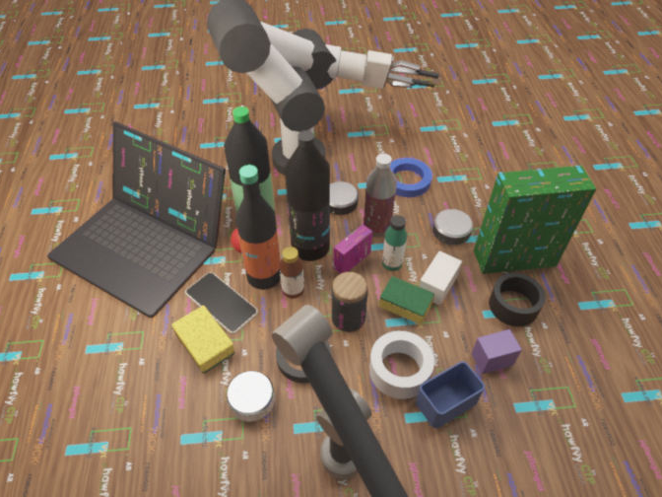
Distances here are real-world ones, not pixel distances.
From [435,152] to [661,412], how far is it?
2.513 ft

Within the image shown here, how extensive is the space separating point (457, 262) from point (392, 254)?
133mm

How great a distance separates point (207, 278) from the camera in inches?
45.95

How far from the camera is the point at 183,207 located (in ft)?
3.98

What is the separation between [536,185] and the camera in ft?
3.37

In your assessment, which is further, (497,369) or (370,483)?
(497,369)

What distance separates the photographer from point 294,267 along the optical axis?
107.4cm

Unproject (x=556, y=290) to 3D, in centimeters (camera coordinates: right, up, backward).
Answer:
(46.7, -8.7, -116.1)

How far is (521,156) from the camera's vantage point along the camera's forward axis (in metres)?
1.43

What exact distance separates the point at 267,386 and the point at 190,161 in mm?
499

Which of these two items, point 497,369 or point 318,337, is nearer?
point 318,337

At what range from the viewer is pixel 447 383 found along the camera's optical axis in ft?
3.35

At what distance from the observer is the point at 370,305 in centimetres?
113.5

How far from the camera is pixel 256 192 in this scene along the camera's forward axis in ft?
3.21

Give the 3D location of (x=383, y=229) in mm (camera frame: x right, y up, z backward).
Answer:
(117, 43, -1234)

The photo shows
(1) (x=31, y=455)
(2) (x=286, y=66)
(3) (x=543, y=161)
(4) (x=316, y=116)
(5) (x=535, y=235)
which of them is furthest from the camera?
(3) (x=543, y=161)

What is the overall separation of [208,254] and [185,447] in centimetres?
42.0
